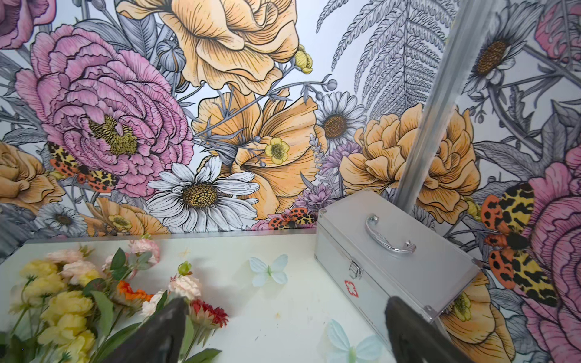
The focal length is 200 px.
gripper advance to level with the silver case at pixel (426,276) (mm)	174
the silver case at pixel (426,276) lateral offset (mm; positive means right)	+226
